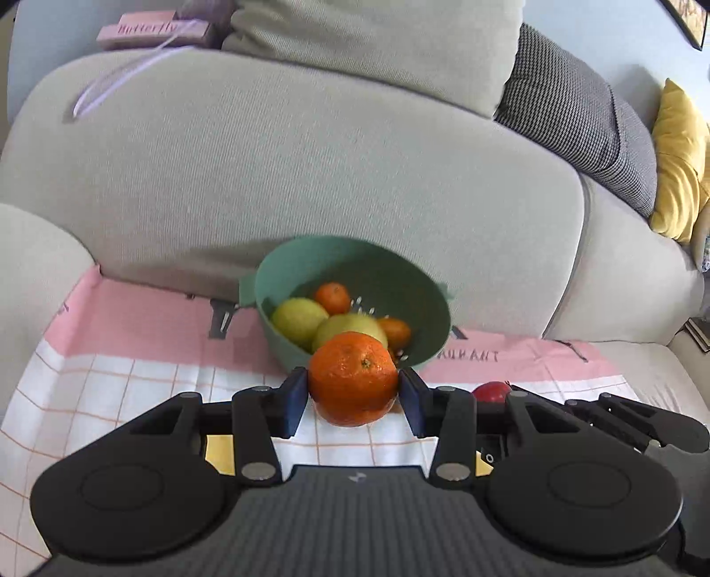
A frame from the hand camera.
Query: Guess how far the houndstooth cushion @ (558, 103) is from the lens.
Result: 410 millimetres
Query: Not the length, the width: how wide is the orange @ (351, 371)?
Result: 38 millimetres
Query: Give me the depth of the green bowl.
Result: 402 millimetres
